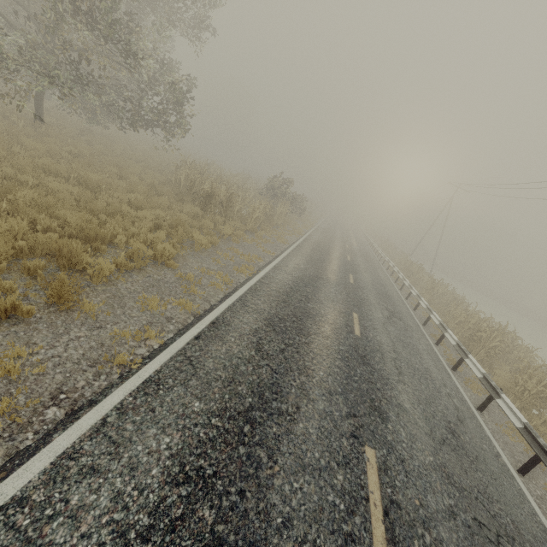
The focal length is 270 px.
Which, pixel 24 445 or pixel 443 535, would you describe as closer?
pixel 24 445

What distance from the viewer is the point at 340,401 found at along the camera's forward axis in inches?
204

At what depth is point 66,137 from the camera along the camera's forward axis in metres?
14.9

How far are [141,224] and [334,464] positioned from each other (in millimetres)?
8220

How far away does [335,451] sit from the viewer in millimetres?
4102

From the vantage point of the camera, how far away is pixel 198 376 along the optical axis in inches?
171

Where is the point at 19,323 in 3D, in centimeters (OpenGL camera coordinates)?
(-373, -73, -401)

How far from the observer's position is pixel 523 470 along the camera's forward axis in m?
6.09

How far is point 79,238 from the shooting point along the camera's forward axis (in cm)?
707

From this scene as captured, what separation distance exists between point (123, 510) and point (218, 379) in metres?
2.03

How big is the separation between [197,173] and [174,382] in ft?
45.6

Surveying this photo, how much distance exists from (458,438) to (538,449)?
63.9 inches

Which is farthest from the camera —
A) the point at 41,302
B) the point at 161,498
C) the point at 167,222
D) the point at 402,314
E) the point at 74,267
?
the point at 402,314

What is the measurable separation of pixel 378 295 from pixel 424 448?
31.4 feet

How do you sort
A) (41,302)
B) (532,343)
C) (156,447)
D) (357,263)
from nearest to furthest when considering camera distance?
(156,447) < (41,302) < (357,263) < (532,343)

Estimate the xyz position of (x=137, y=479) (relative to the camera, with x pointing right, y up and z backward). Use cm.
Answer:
(-139, -210, -279)

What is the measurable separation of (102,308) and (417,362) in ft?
28.6

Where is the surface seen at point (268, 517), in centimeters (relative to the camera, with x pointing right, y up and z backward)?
(-5, -263, -295)

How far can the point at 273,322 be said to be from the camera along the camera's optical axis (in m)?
6.84

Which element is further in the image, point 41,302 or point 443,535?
point 41,302

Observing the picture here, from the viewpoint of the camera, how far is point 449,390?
793 cm

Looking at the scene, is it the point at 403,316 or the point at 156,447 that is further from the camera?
the point at 403,316
